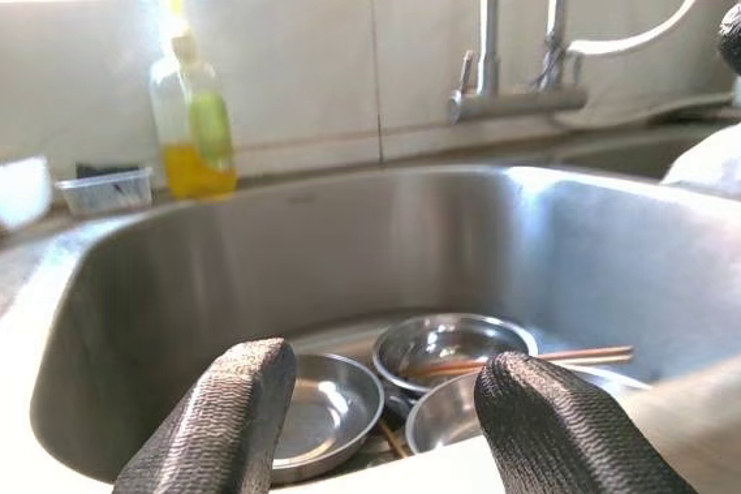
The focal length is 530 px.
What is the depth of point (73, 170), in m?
0.54
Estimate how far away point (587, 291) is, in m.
0.49
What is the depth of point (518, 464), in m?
0.09
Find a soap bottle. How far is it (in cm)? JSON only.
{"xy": [188, 103], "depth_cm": 49.3}
